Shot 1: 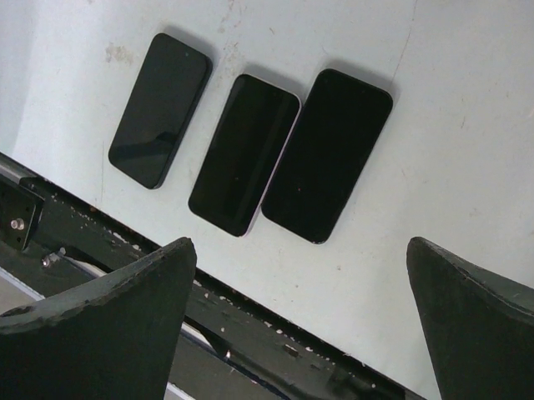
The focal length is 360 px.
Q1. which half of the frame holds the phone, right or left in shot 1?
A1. Left.

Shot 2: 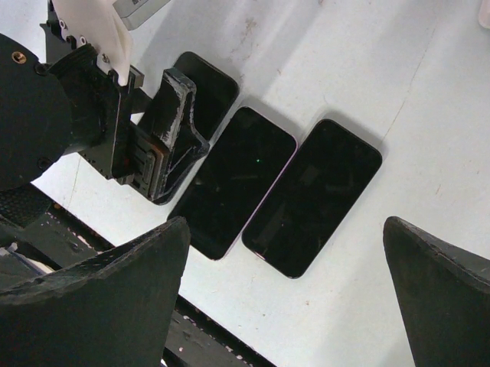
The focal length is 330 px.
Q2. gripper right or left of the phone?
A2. Left.

